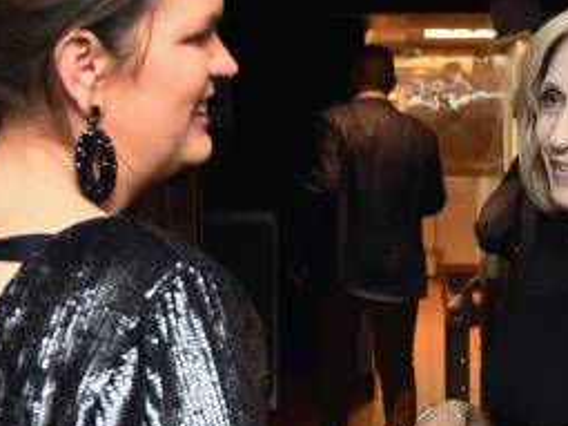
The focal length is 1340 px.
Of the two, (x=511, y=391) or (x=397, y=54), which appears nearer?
(x=511, y=391)

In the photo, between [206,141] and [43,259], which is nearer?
[43,259]

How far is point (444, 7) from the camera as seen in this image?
9.40 metres

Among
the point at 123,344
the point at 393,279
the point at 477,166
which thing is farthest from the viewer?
the point at 477,166

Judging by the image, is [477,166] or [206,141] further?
[477,166]

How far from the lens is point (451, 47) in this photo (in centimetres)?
1200

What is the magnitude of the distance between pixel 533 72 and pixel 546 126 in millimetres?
110

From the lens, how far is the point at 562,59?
203 cm

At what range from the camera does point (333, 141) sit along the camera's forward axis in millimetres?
6556

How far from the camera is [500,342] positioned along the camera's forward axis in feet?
6.60

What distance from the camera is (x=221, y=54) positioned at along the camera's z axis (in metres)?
1.25

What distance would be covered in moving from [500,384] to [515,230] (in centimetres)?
57

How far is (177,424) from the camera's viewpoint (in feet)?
3.38

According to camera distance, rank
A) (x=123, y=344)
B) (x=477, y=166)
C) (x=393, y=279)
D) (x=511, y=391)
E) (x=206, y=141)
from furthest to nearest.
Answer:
(x=477, y=166) > (x=393, y=279) > (x=511, y=391) > (x=206, y=141) > (x=123, y=344)

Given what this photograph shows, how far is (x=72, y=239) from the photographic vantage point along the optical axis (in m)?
1.07

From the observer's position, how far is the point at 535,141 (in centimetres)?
211

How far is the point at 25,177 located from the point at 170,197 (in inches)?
201

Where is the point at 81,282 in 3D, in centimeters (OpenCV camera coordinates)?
(-15, 5, 104)

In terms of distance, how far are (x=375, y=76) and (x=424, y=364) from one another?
487 cm

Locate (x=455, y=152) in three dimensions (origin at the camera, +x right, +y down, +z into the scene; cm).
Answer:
(166, -58, 1296)

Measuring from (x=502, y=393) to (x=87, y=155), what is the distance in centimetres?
99

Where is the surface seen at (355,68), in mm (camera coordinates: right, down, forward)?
(351, -704, 6623)

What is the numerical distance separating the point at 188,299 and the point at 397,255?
5475 millimetres
